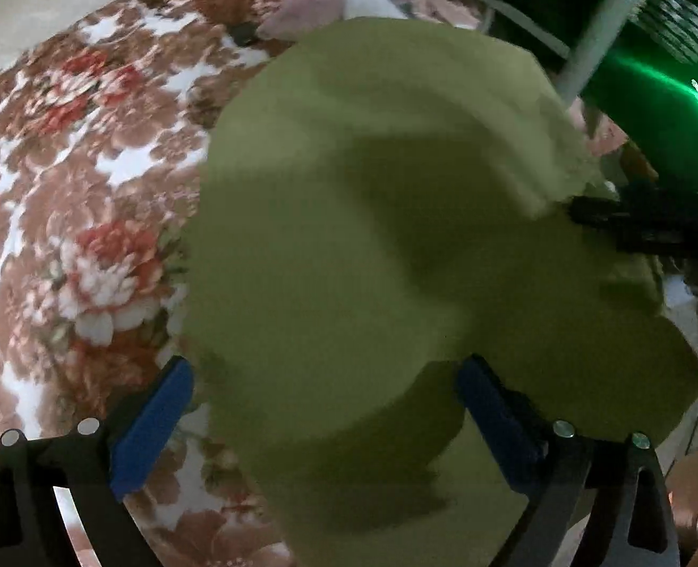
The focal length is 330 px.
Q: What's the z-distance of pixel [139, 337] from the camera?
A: around 303 mm
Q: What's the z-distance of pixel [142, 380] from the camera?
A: around 287 mm
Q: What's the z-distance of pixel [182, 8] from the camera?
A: around 505 mm
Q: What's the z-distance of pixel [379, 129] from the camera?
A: around 154 mm
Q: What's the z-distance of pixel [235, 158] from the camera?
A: around 149 mm
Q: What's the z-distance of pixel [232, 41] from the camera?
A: around 519 mm
